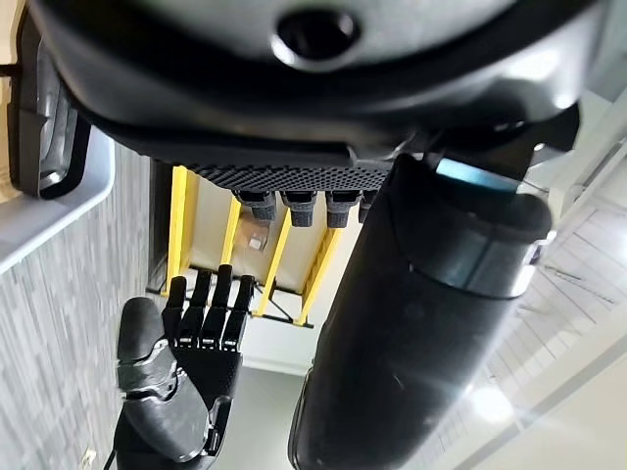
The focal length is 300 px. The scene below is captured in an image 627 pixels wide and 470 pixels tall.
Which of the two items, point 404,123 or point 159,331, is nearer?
point 404,123

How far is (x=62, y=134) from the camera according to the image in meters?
0.496

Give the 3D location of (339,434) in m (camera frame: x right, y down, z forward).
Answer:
(0.004, 0.054, 0.086)

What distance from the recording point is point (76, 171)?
0.531 meters

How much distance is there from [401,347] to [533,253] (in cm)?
3.3

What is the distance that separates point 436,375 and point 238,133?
68 millimetres

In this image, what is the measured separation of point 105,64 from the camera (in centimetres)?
4.6

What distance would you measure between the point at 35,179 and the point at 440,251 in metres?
0.620

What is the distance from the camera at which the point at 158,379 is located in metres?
0.172

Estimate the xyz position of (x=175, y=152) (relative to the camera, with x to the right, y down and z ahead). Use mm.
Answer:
(-31, -19, 61)

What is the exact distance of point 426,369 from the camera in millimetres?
70

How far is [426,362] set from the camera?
69 mm

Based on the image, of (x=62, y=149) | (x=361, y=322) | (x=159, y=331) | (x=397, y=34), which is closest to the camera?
(x=397, y=34)

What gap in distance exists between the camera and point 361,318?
0.069 m

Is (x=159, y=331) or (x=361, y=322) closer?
(x=361, y=322)

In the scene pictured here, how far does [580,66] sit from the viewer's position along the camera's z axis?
0.044 metres

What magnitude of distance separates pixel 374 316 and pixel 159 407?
187 millimetres

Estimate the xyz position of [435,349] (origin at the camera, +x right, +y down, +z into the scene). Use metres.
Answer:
(0.025, 0.023, 0.067)

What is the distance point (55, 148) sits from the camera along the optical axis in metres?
0.491

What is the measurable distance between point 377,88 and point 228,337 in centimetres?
28.0

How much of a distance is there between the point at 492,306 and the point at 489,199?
0.075 ft

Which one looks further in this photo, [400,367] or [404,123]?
[400,367]

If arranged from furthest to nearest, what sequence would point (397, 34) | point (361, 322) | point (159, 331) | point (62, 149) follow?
1. point (62, 149)
2. point (159, 331)
3. point (361, 322)
4. point (397, 34)
